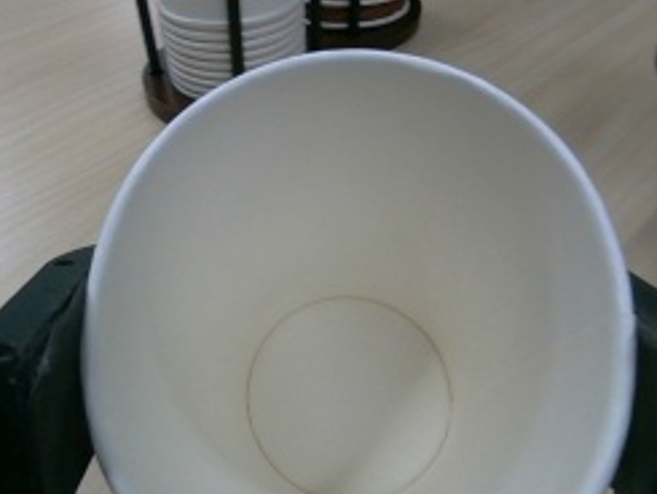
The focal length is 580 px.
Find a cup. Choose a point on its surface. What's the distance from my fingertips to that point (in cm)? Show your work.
Where the fingertips would meet: at (326, 275), depth: about 11.4 cm
Cup: at (352, 318), depth: about 13.3 cm
Forward = object depth - fingertip depth = 13.3 - 11.4 = 1.9 cm
Right of the fingertips: about 0.8 cm
Down from the fingertips: about 1.1 cm
Distance = sqrt(forward^2 + right^2 + down^2) = sqrt(1.9^2 + 0.8^2 + 1.1^2) = 2.3 cm
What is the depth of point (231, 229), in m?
0.100
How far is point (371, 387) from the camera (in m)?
0.124
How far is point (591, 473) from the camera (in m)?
0.064
